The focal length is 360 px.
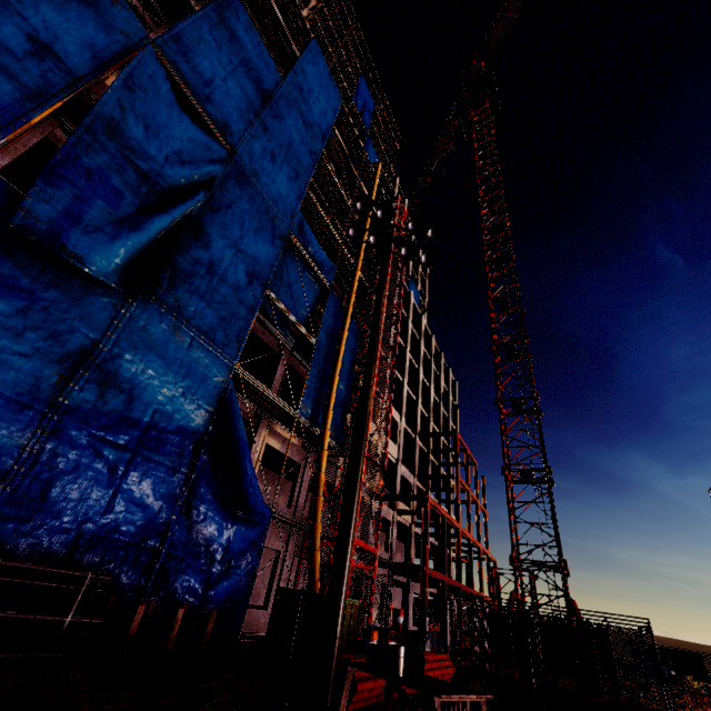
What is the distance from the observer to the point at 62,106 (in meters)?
10.2

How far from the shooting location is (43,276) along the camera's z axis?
8.20 m

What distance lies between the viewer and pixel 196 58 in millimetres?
13672

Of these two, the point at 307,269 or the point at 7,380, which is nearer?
the point at 7,380

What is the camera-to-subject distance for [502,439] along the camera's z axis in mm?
23641

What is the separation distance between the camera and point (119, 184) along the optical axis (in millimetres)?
9891

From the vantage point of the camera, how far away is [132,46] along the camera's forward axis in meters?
11.3

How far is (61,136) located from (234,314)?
1061 cm

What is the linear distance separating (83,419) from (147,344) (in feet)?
8.28

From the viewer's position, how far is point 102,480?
8.59 metres

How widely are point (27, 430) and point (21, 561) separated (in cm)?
253

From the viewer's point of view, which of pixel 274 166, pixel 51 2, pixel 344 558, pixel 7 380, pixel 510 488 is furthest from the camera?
pixel 510 488

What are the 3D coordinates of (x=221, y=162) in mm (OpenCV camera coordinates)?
(-5148, -7413, 13672)

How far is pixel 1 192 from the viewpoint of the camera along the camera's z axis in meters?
7.76

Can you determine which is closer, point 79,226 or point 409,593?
point 79,226

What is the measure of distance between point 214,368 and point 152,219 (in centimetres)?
486

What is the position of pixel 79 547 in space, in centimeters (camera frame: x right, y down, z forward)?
(-619, 430, 798)

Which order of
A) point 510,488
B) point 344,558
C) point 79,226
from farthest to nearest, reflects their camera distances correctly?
point 510,488 > point 79,226 > point 344,558

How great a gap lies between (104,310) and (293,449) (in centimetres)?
1114

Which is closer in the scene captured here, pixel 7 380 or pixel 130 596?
pixel 7 380

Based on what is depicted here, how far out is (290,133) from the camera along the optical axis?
19000 millimetres

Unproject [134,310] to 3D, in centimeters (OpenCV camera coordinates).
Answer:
(-618, -126, 997)

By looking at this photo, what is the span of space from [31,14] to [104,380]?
9.27 meters
